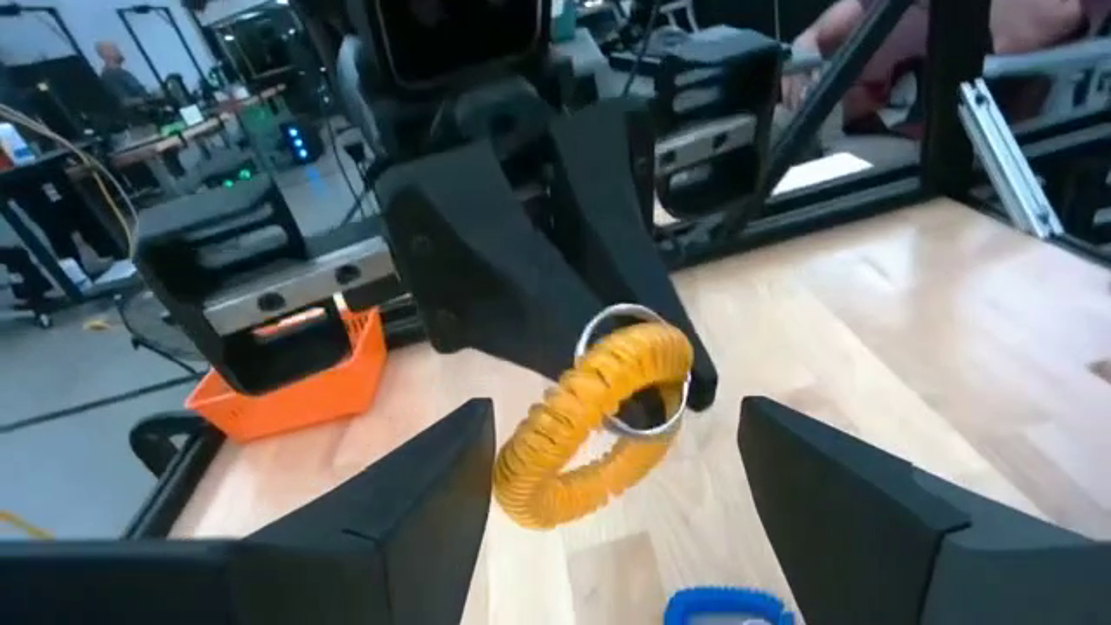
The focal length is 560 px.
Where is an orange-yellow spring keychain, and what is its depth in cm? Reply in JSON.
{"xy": [643, 356], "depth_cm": 9.8}
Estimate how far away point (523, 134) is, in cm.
15.6
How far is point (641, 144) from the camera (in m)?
0.15
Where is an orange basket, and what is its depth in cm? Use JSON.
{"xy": [330, 396], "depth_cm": 47.2}
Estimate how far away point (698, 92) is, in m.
0.18
